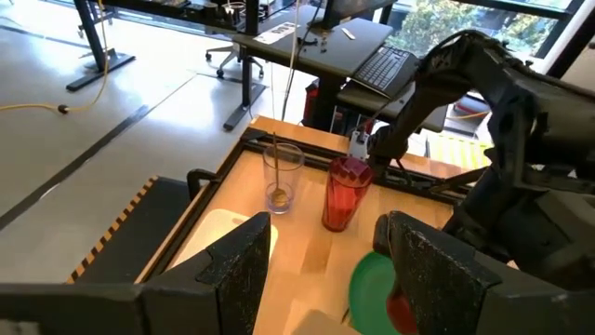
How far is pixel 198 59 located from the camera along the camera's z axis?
3.01 meters

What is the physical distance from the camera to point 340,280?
585 mm

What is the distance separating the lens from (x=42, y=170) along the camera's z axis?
5.758 ft

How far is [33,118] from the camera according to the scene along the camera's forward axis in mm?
2073

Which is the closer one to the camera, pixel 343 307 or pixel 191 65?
pixel 343 307

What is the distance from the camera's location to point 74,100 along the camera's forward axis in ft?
7.48

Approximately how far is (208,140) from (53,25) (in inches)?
98.26

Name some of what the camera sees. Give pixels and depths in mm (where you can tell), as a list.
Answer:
- glass (282, 177)
- cup (346, 194): 577 mm

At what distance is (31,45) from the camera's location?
2.80 meters

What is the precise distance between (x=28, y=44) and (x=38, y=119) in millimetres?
1328

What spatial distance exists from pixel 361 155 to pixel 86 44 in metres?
3.35

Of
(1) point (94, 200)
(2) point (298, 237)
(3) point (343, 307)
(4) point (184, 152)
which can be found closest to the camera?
(3) point (343, 307)

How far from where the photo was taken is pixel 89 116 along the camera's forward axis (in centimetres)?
217.0

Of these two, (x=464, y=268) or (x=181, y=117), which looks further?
(x=181, y=117)

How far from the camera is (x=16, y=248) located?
1400 millimetres

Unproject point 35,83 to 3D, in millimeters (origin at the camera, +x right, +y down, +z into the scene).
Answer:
(-2109, -696, 2375)

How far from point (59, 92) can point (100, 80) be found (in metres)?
0.32

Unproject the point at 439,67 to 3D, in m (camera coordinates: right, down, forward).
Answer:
(0.200, -0.149, 0.431)
